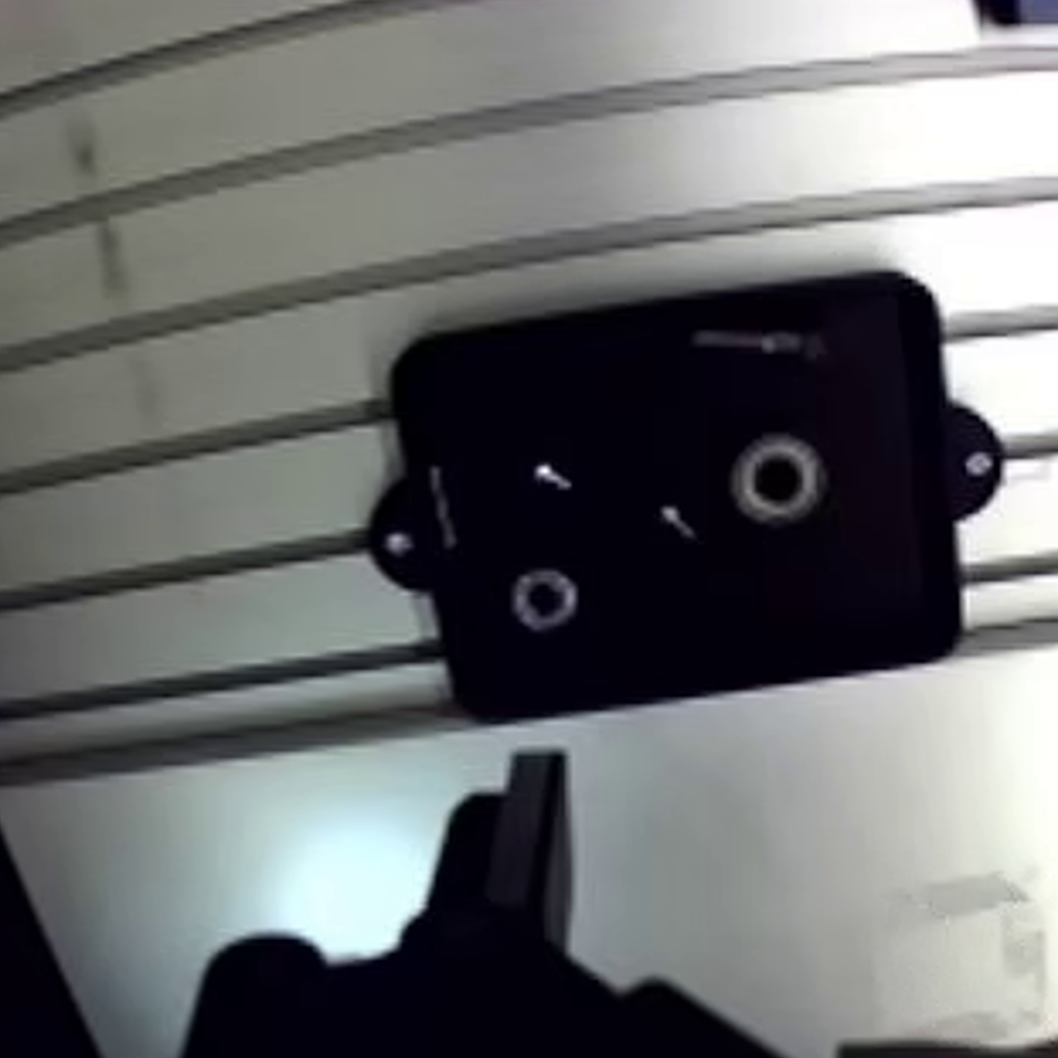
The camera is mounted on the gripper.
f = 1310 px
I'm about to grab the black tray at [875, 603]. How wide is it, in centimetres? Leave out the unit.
15.3
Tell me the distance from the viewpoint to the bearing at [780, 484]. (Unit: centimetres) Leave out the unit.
48.3
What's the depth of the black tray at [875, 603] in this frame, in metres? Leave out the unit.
0.500
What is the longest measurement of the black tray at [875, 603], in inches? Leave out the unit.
9.6
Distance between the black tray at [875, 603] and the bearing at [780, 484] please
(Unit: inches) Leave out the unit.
2.4
